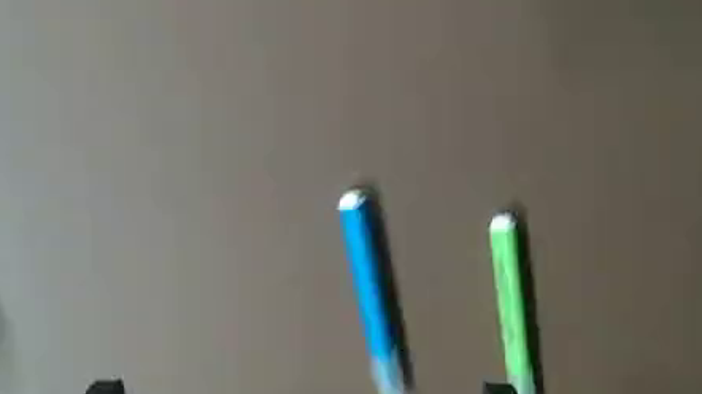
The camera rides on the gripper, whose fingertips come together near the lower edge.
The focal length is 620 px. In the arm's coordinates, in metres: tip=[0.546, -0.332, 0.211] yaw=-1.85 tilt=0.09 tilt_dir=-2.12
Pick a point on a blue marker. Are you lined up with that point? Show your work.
Blue marker: pixel (370, 296)
Where the gripper would land: (297, 218)
Gap right in the picture ≈ 0.042 m
Gap up in the picture ≈ -0.047 m
Picture right, in the arm's axes = (cos(yaw), sin(yaw)) = (cos(-1.85), sin(-1.85)) = (-0.276, -0.961)
Picture up, in the arm's axes = (-sin(yaw), cos(yaw)) = (0.961, -0.276)
Move = gap right × picture right + gap up × picture up = 0.042 × (-0.276, -0.961) + (-0.047) × (0.961, -0.276) = (-0.057, -0.027) m
New position = tip + move = (0.546, -0.332) + (-0.057, -0.027) = (0.489, -0.359) m
Length of the move = √((-0.057)² + (-0.027)²) = 0.063 m
Lined up (within 0.02 m)? 0.063 ≥ 0.02, so no
